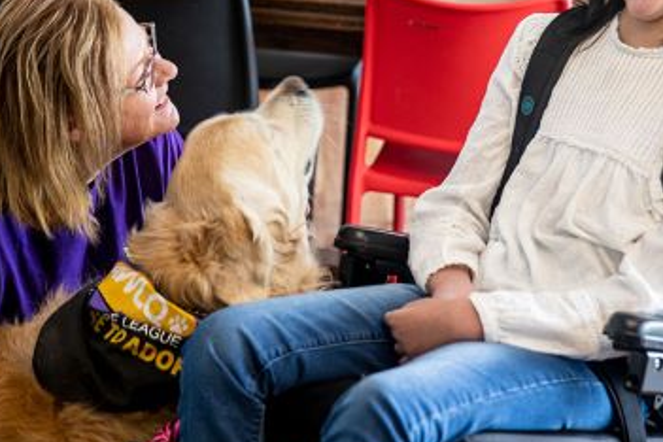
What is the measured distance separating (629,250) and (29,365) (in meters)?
0.80

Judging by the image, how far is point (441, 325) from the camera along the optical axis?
177 cm

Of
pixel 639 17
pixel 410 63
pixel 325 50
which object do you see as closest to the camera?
pixel 639 17

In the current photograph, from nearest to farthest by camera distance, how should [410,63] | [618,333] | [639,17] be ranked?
1. [618,333]
2. [639,17]
3. [410,63]

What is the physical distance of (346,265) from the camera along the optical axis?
6.61 feet

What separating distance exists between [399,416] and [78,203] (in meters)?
0.68

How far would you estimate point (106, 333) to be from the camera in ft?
5.76

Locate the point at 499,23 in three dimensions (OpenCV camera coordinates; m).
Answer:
(0.33, -0.39, 2.72)

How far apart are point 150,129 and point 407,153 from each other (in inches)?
43.4

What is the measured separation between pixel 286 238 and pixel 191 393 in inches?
11.5

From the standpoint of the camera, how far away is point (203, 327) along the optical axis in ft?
5.66

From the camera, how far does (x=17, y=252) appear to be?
2062 millimetres

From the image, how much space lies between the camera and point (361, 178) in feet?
9.68

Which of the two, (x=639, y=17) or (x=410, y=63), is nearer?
(x=639, y=17)

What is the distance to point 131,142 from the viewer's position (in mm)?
2062

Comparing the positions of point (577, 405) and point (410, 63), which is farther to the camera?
point (410, 63)

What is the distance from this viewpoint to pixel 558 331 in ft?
5.65

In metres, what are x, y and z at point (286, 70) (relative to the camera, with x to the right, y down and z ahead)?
(-0.12, -0.39, 3.63)

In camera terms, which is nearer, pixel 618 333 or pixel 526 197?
pixel 618 333

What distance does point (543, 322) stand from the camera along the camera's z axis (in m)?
1.73

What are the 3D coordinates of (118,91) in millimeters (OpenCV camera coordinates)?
(-305, -185, 1985)

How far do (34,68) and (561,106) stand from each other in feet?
2.42

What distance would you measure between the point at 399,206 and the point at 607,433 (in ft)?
5.93
